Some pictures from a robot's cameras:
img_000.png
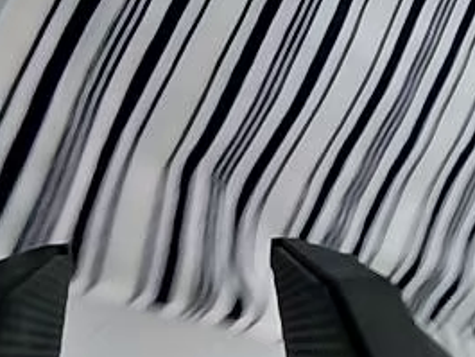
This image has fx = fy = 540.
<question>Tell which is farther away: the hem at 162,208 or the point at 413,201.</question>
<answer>point at 413,201</answer>
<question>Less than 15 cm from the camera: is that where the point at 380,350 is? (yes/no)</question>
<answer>yes</answer>
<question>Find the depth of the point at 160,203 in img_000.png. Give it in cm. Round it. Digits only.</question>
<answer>12</answer>
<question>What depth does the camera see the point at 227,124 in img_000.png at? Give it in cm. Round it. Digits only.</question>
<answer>12</answer>
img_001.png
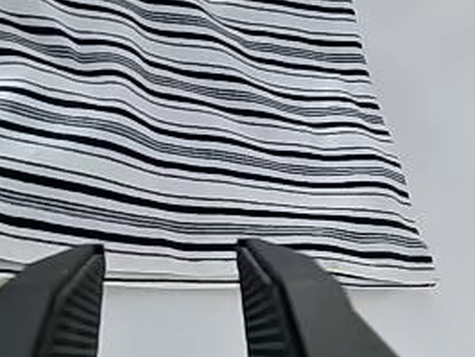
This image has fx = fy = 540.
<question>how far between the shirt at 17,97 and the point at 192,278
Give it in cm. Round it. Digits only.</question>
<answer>9</answer>
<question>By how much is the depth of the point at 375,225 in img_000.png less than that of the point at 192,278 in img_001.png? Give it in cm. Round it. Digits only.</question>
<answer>5</answer>
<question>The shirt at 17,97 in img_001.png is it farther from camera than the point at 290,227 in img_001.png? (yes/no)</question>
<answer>no</answer>
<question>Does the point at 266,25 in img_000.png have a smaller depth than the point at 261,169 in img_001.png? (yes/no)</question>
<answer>yes</answer>
